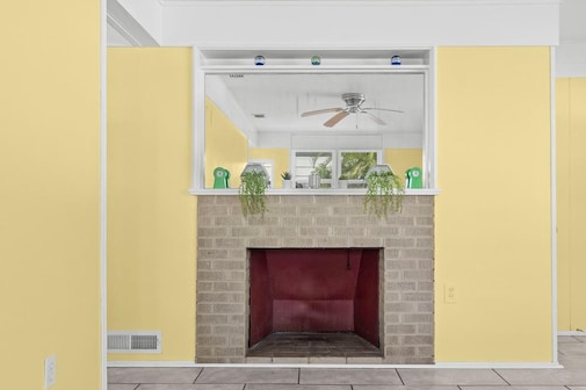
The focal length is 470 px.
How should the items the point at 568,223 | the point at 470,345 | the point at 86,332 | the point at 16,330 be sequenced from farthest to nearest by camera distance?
the point at 568,223
the point at 470,345
the point at 86,332
the point at 16,330

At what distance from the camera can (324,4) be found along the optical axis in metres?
3.18

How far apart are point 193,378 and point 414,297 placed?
151 cm

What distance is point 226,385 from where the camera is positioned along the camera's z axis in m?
2.74

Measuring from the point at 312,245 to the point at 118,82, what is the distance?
171 cm

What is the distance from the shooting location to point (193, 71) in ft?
10.5

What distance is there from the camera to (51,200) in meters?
1.87

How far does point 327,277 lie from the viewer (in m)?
3.57

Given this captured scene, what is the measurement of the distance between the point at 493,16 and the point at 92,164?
268 cm

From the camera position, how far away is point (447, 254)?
3100mm

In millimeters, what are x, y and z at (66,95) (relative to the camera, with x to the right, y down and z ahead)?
(-949, -415, 2010)

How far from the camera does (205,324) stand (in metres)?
3.14

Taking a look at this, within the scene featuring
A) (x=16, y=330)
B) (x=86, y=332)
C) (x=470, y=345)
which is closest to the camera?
(x=16, y=330)

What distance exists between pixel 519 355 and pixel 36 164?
3.01 m

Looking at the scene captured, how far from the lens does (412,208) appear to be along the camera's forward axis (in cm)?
311

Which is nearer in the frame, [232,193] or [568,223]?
[232,193]

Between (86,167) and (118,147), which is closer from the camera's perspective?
(86,167)

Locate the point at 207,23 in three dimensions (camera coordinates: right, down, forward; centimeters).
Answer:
(-58, -116, 323)

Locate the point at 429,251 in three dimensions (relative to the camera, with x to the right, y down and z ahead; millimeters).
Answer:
(919, 378, 3095)

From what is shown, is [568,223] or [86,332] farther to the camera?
[568,223]

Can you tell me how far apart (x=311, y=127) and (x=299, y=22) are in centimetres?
71

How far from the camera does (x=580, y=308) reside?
381cm

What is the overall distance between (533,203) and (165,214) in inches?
97.7
